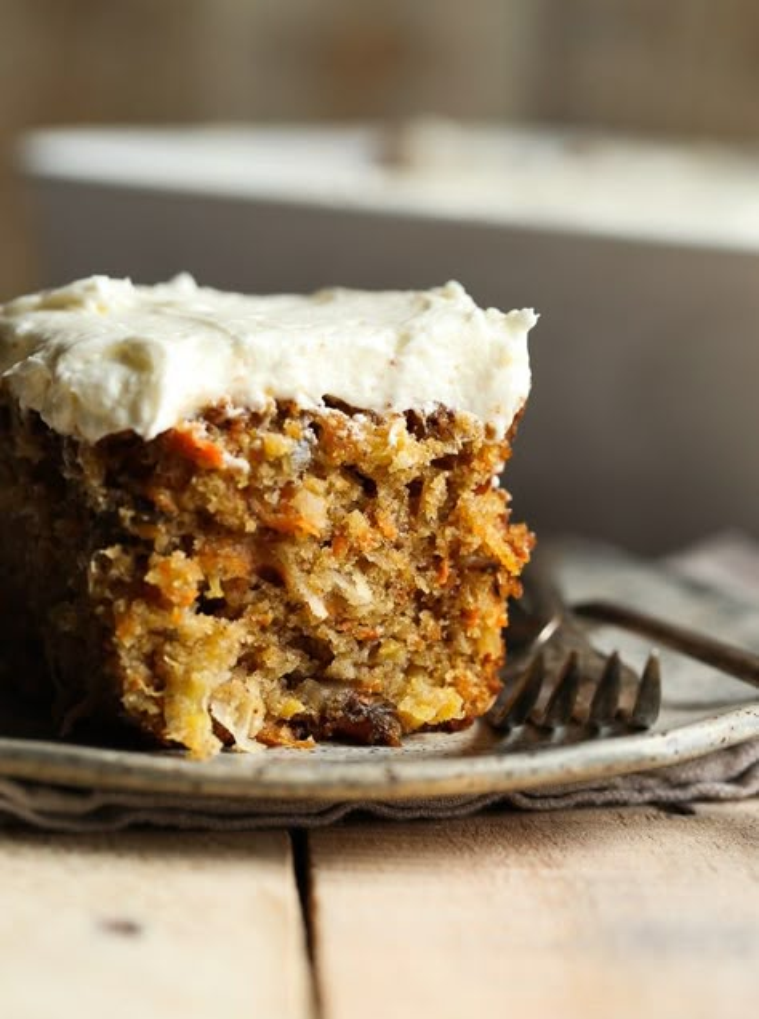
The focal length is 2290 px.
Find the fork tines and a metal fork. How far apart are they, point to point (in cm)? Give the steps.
Fork tines: at (578, 695), depth ≈ 35.6 cm
Metal fork: at (567, 671), depth ≈ 35.0 cm
Difference across the image ≈ 0.5 cm
Depth difference = 35.6 - 35.0 = 0.6 cm
Total distance = sqrt(difference across the image^2 + depth difference^2) = sqrt(0.5^2 + 0.6^2) = 0.8 cm
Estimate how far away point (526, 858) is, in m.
0.317
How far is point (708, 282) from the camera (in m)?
0.463
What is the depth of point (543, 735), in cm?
34.1
